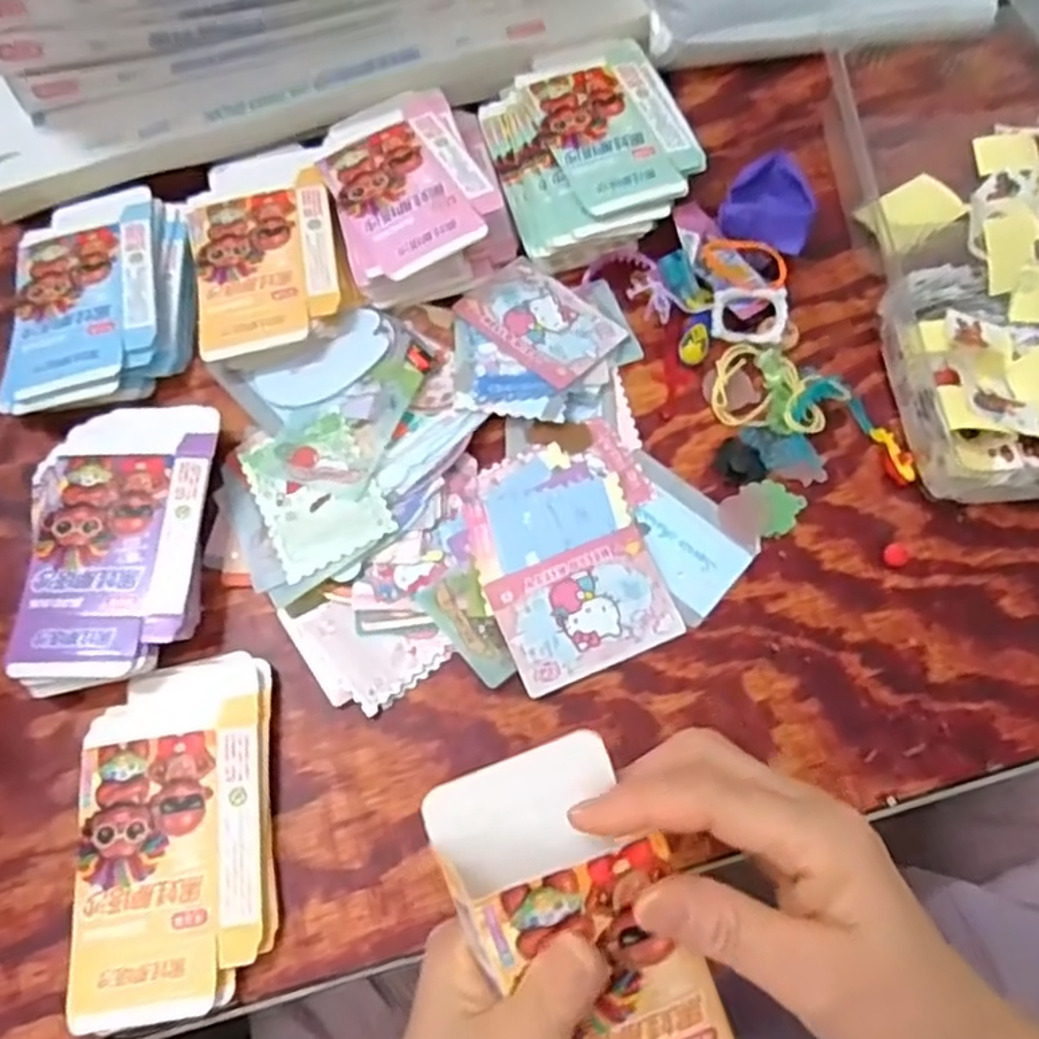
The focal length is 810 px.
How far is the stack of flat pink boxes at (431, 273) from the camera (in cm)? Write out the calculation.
Edge pixels: (381, 102), (448, 296)
Physical size ≈ 12.8 cm
Size in the image = √((448 − 381)² + (296 − 102)²) = 205 px
Depth = focal length × physical size / size in the image = 810 × 12.8 / 205 = 50.6 cm
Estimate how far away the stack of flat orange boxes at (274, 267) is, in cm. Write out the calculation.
Edge pixels: (246, 159), (274, 349)
Physical size ≈ 11.8 cm
Size in the image = √((274 − 246)² + (349 − 159)²) = 192 px
Depth = focal length × physical size / size in the image = 810 × 11.8 / 192 = 49.8 cm
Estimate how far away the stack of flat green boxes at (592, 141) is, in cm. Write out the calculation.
Edge pixels: (505, 198), (680, 109)
Physical size ≈ 12.7 cm
Size in the image = √((680 − 505)² + (198 − 109)²) = 196 px
Depth = focal length × physical size / size in the image = 810 × 12.7 / 196 = 52.5 cm
